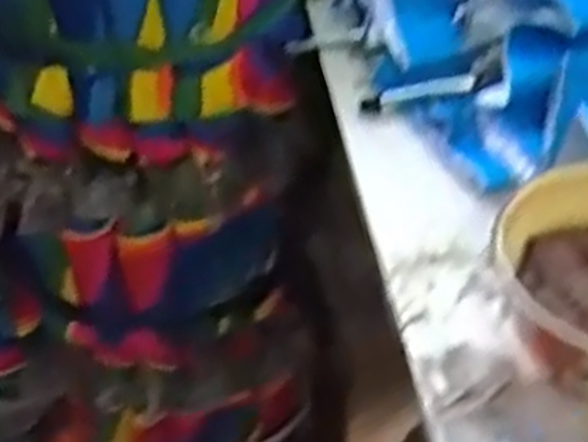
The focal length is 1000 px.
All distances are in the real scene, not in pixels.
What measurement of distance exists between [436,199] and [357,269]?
459 millimetres

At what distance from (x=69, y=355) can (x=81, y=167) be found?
254 millimetres

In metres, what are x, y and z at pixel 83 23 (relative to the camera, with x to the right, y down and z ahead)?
(-0.161, -0.151, 0.763)

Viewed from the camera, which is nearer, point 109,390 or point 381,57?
point 381,57

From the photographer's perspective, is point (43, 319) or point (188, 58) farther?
point (43, 319)

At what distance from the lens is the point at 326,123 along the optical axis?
898mm

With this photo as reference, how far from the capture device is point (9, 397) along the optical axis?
1.067m

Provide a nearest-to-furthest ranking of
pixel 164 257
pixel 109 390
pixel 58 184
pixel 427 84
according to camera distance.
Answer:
pixel 427 84 < pixel 58 184 < pixel 164 257 < pixel 109 390

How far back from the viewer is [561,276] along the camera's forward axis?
595mm

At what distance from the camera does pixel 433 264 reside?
64.1 centimetres

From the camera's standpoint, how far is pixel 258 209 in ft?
3.006

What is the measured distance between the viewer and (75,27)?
76.8cm

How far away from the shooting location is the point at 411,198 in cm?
67.8

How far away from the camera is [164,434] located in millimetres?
1181

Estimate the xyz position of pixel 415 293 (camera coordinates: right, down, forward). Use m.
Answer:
(0.076, 0.045, 0.627)

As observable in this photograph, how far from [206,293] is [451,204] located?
0.361 meters

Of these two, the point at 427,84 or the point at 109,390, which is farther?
the point at 109,390

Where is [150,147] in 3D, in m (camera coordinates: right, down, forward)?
(-0.122, -0.062, 0.846)

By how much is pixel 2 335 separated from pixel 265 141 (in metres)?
0.365

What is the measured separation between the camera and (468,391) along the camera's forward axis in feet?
1.866

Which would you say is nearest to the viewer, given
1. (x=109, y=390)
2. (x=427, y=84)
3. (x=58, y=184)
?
(x=427, y=84)

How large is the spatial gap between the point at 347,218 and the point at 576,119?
1.608 feet

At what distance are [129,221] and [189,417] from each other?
34.0 cm
